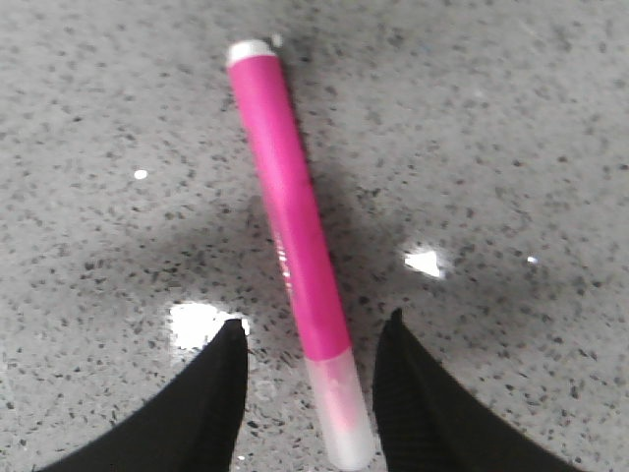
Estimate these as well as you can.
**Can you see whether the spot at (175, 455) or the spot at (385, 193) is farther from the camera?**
the spot at (385, 193)

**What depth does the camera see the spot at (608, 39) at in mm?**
~150 mm

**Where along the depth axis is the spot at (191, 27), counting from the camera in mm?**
~153 mm

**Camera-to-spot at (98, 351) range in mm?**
~162 mm

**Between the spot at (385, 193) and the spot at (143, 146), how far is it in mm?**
~79 mm

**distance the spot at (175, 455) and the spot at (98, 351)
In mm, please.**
~114 mm

